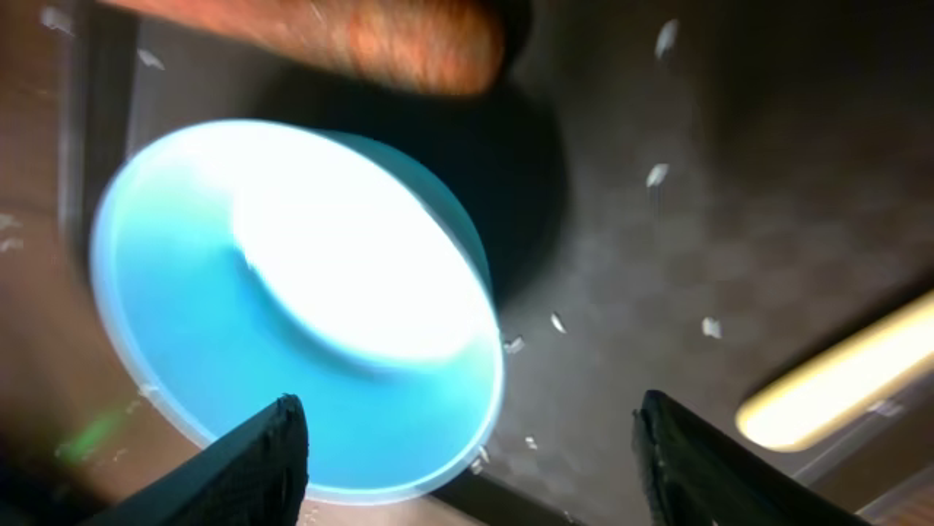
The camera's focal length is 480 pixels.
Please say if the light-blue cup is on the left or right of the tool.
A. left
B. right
A. left
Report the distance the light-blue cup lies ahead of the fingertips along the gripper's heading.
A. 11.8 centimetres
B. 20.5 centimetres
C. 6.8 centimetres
C. 6.8 centimetres
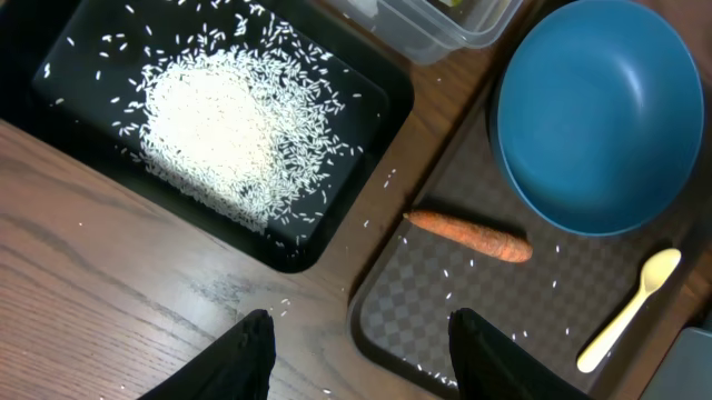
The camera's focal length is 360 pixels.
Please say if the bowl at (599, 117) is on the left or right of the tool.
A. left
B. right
B. right
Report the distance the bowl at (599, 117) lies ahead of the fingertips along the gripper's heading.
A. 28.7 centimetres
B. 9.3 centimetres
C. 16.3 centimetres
A. 28.7 centimetres
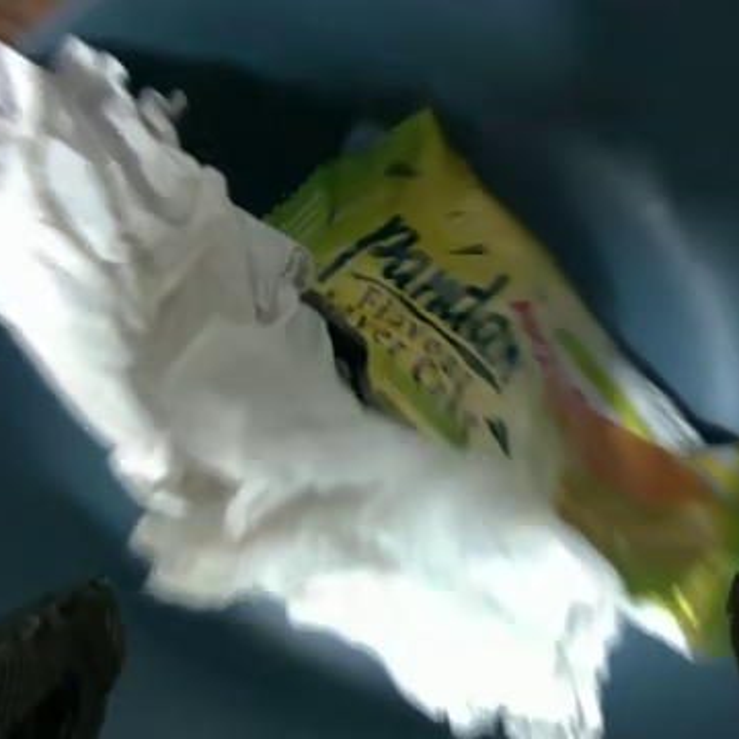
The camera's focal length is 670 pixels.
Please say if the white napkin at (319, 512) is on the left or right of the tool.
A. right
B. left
B. left
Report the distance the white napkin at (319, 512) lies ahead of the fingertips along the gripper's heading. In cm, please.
2.1 centimetres
